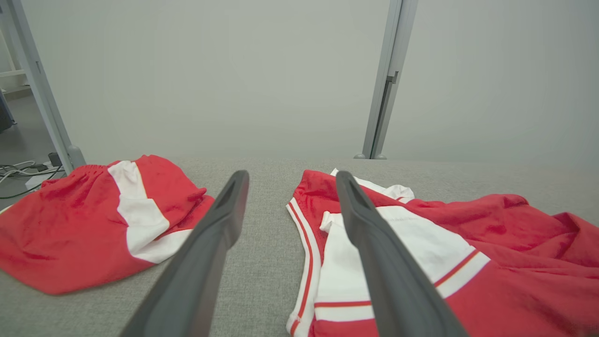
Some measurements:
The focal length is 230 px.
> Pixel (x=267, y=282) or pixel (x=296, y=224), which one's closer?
pixel (x=267, y=282)
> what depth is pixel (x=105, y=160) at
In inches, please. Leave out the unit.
29.1
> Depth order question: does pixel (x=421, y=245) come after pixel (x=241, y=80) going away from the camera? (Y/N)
N
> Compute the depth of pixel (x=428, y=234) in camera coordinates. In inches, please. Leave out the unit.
8.5
